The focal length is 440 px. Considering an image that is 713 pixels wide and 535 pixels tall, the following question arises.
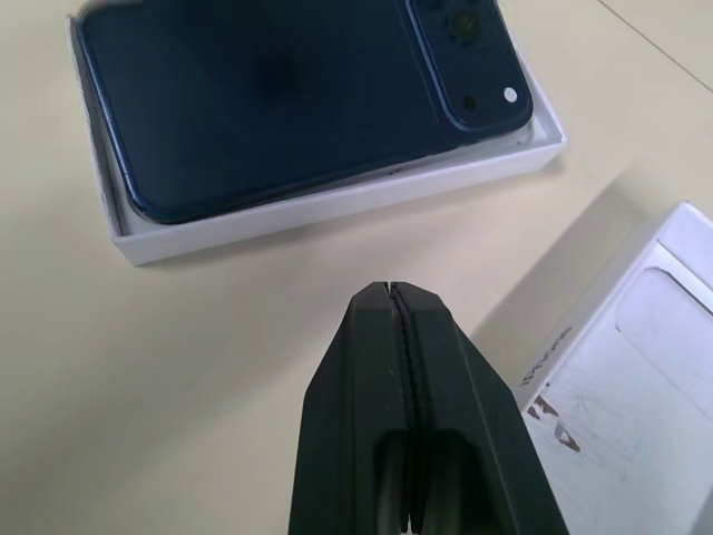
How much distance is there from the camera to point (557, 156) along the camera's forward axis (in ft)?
0.65

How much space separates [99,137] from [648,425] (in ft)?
0.72

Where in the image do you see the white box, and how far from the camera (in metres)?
[333,212], 0.164 metres

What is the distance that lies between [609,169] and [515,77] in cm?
6.6

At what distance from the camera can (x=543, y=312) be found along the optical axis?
169mm

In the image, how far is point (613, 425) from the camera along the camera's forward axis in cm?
15.5

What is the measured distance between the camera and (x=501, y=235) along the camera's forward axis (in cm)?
17.9

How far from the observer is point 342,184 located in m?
0.16

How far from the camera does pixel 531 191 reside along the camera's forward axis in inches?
7.46

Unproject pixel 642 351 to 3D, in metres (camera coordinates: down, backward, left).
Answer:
(0.033, -0.168, -0.113)

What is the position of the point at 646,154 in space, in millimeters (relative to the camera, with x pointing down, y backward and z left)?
(-55, -209, -143)

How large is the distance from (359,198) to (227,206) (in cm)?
4.7

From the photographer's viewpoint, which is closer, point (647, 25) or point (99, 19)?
point (99, 19)

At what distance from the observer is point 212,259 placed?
0.15 m

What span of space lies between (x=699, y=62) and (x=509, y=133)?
5.97 inches

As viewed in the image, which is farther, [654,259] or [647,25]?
[647,25]

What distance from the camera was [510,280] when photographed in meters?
0.17
